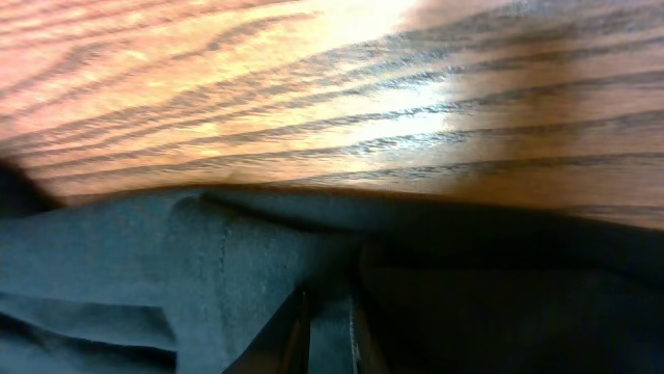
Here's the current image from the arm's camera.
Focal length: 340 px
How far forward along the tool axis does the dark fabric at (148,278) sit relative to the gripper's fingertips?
2.5 centimetres

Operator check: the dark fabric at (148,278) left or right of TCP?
left

